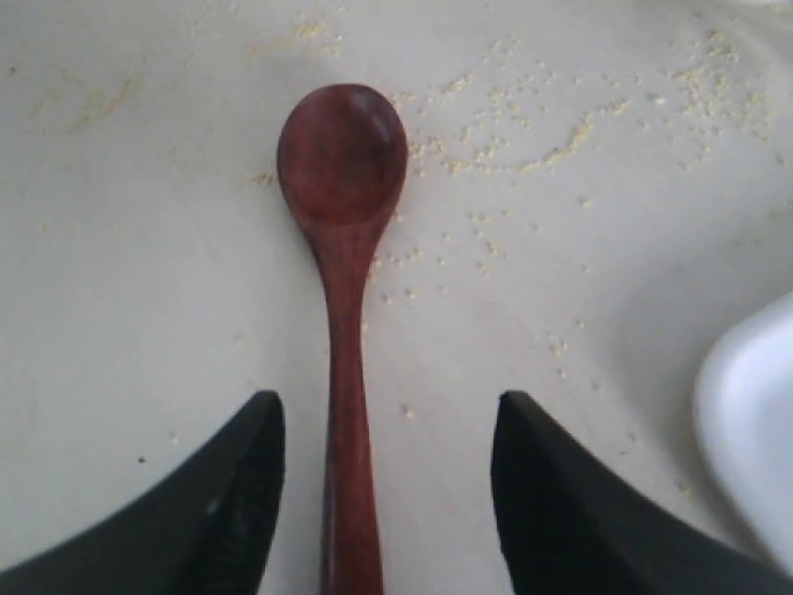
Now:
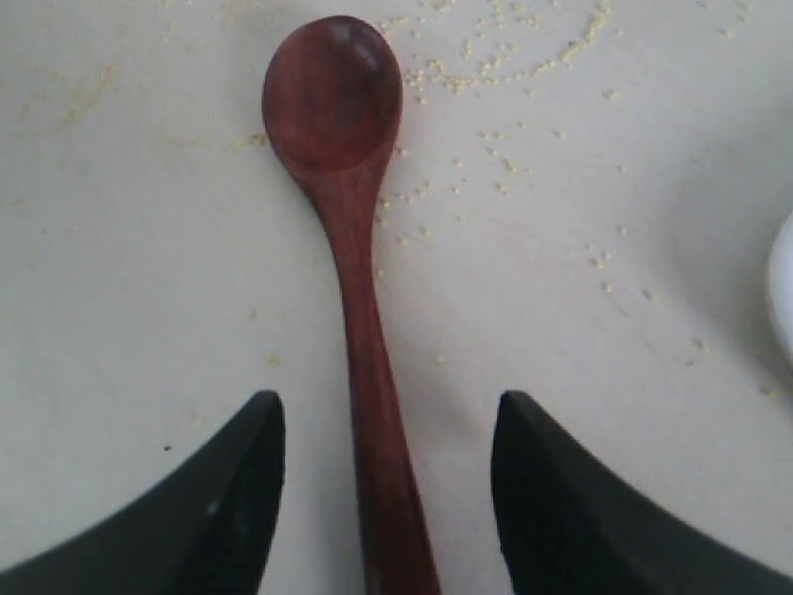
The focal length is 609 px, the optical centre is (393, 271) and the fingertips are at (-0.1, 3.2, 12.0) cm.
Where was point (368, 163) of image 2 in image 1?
[369, 223]
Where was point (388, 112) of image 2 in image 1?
[392, 180]
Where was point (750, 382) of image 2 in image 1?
[670, 477]
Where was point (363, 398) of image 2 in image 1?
[340, 440]
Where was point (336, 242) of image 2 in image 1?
[331, 291]
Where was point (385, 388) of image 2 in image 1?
[362, 433]
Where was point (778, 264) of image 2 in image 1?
[707, 376]
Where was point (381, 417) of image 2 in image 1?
[354, 459]
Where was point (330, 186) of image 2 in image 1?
[332, 238]
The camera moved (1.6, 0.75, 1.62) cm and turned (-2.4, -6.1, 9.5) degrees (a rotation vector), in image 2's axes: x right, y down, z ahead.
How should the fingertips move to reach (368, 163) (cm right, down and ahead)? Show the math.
Match in image 1: (369, 223)
Lens distortion: small
Corrected for the turn = (369, 223) rotated by (2.4, 6.1, -9.5) degrees = (424, 197)
Parallax in x = 424 − 368 = 56 px
Pixels from centre = 424 − 393 = 31 px
Depth = (focal length × move right − pixels from centre × move ahead) ÷ parallax = (609 × 1.6 − 31 × 1.62) ÷ 56 = (974.4 − 50.22) ÷ 56 = 924.18 ÷ 56 = 16.5 cm
Right of the camera = (x − centre x) × depth ÷ focal length = (368 − 393) × 16.5 ÷ 609 = -0.7 cm
Down from the camera = (y − centre y) × depth ÷ focal length = (163 − 271) × 16.5 ÷ 609 = -2.9 cm
From the fingertips = (right, down, depth) − fingertips = (-0.7, -2.9, 16.5) − (-0.1, 3.2, 12.0) = (-0.6, -6.1, 4.5) cm
Would closing now pinch that exact spot? no
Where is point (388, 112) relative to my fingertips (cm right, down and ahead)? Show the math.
Match in image 1: (392, 180)
Lens distortion: small
Corrected for the turn = (392, 180) rotated by (2.4, 6.1, -9.5) degrees = (440, 149)
Parallax in x = 440 − 388 = 52 px
Pixels from centre = 440 − 393 = 47 px
Depth = (focal length × move right − pixels from centre × move ahead) ÷ parallax = (609 × 1.6 − 47 × 1.62) ÷ 52 = (974.4 − 76.14) ÷ 52 = 898.26 ÷ 52 = 17.3 cm
Right of the camera = (x − centre x) × depth ÷ focal length = (388 − 393) × 17.3 ÷ 609 = -0.1 cm
Down from the camera = (y − centre y) × depth ÷ focal length = (112 − 271) × 17.3 ÷ 609 = -4.5 cm
From the fingertips = (right, down, depth) − fingertips = (-0.1, -4.5, 17.3) − (-0.1, 3.2, 12.0) = (0.0, -7.7, 5.3) cm
Would closing now pinch that exact spot? no
